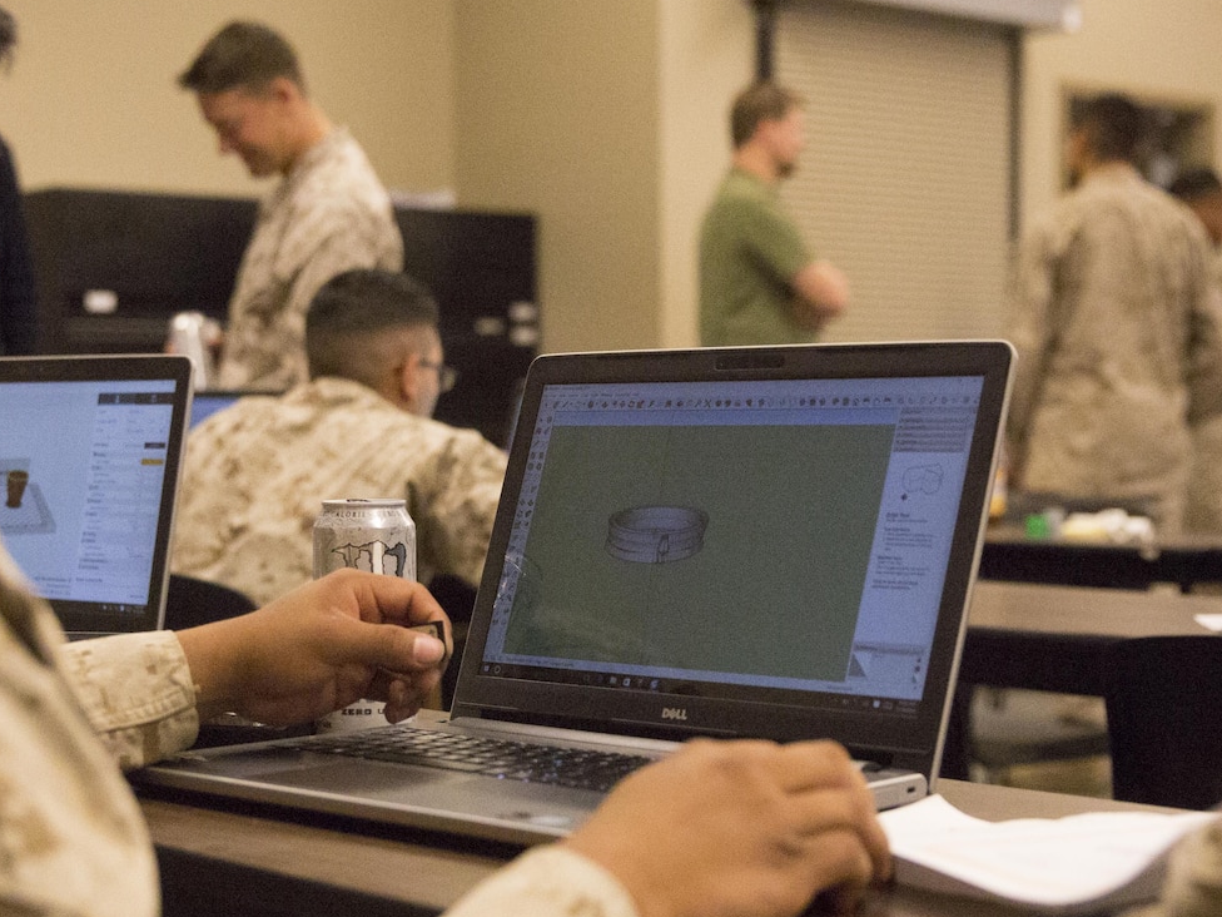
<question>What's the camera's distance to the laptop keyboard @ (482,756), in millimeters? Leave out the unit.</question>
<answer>1596</answer>
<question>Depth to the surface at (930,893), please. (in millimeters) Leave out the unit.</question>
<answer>1345</answer>
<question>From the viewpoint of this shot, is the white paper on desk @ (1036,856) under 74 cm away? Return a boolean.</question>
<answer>false</answer>
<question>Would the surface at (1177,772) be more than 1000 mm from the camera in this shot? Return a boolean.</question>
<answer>true</answer>
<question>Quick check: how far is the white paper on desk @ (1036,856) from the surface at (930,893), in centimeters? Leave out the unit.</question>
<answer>5.4</answer>
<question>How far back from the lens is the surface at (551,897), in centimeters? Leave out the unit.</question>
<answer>120.6</answer>
